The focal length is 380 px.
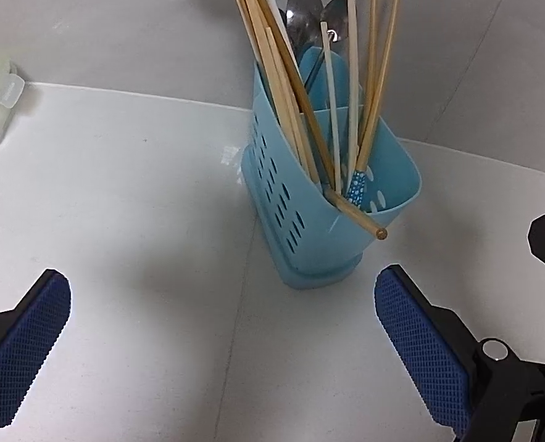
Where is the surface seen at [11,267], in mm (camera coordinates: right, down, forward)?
(-239, 52, 292)

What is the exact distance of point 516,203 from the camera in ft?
1.40

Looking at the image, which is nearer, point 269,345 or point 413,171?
point 413,171

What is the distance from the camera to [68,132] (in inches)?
14.80

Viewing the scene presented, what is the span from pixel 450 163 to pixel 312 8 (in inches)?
10.52

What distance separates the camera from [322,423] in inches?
10.97

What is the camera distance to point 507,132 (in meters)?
0.41

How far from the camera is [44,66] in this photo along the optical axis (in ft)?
1.25

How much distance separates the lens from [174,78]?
0.39 m

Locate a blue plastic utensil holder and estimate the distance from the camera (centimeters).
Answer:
(318, 203), 23.0 centimeters

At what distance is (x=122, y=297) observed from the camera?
30.3cm

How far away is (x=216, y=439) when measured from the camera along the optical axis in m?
0.26

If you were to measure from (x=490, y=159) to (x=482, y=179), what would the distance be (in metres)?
0.04

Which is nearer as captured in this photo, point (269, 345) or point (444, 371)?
point (444, 371)

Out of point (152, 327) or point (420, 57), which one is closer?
point (152, 327)

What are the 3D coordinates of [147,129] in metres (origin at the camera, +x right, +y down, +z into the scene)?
(-0.137, -0.100, 0.393)

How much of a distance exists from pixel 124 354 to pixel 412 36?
0.39 metres

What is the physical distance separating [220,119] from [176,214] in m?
0.13
